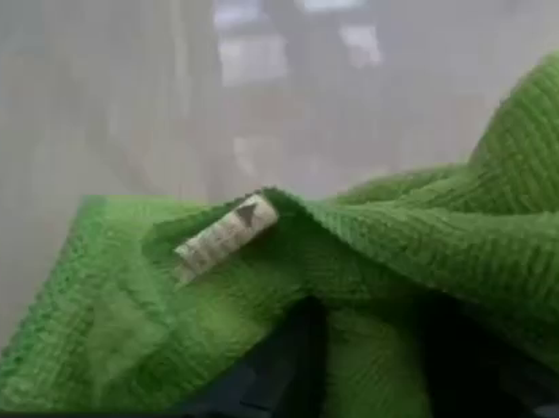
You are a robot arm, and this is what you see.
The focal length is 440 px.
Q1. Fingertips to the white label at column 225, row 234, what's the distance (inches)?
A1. 1.7

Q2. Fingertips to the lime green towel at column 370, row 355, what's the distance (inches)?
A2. 0.7

